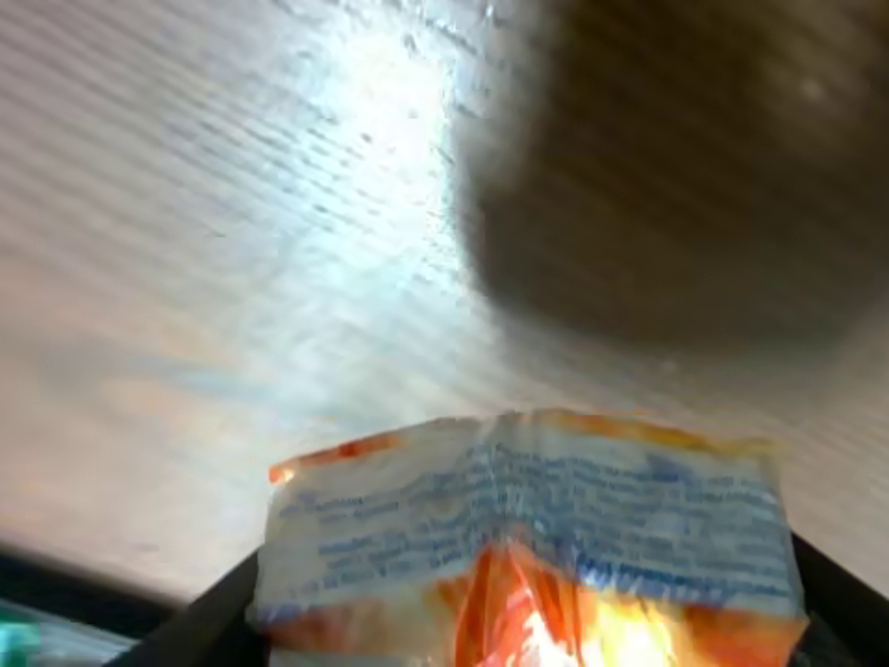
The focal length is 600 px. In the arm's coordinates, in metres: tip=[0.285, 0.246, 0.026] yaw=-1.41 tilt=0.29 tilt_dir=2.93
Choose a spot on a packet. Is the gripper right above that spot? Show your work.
Packet: pixel (549, 536)
Where the gripper would land: (531, 376)
Offset right in the image ≈ 0.006 m
Offset up in the image ≈ 0.028 m (as if seen from straight overhead; perspective puts the point's pixel below the landing spot)
Image right, in the arm's axes = (cos(yaw), sin(yaw)) = (cos(-1.41), sin(-1.41)) = (0.160, -0.987)
Image up, in the arm's axes = (-sin(yaw), cos(yaw)) = (0.987, 0.160)
Move = offset right × image right + offset up × image up = 0.006 × (0.160, -0.987) + 0.028 × (0.987, 0.160) = (0.029, -0.001) m
New position = tip + move = (0.285, 0.246) + (0.029, -0.001) = (0.314, 0.245) m
Distance to move = √(0.029² + (-0.001)²) = 0.029 m
Lined up (within 0.02 m)? 0.029 ≥ 0.02, so no
